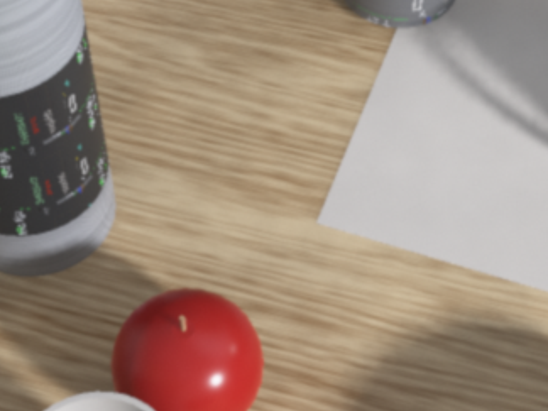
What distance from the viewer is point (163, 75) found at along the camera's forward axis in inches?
33.31

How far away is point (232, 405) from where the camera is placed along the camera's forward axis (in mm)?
669

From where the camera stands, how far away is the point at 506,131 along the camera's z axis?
81.8 centimetres

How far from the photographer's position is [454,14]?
2.862ft

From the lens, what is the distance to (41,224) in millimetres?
725

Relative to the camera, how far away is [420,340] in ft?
2.424
